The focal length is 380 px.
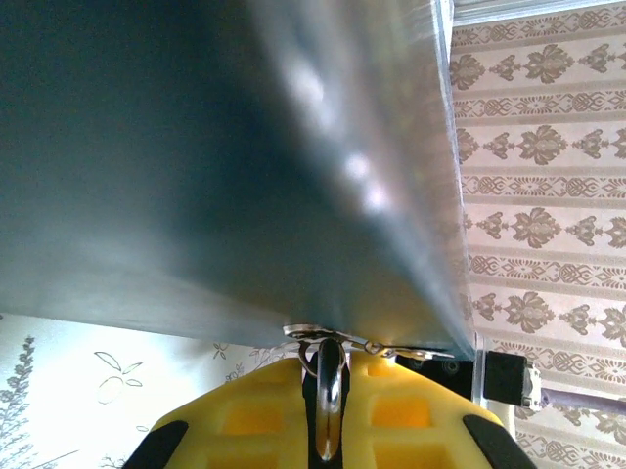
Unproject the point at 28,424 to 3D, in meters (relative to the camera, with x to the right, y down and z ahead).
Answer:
(-0.070, 0.046, 0.093)

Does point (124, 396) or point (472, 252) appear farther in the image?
point (472, 252)

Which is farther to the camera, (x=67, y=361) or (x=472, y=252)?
(x=472, y=252)

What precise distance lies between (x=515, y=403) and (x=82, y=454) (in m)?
0.166

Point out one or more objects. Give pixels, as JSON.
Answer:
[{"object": "box wall", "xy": [196, 147]}]

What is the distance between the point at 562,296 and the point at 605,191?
0.178 meters

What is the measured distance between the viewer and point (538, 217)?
24.88 inches

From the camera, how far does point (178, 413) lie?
0.066 meters

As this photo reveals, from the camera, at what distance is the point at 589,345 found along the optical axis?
0.588 meters

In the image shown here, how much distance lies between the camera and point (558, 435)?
59.6 cm

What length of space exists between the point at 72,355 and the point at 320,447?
7.4 cm

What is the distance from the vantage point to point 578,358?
0.592 metres

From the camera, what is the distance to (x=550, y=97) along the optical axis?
640 mm

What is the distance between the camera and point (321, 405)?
7.1 centimetres

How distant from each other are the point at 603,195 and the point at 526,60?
0.267 metres

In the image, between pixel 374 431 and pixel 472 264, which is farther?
pixel 472 264

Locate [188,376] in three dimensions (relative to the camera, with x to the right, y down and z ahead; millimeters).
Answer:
(-48, 53, 142)

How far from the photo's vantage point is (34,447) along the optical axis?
9.4cm
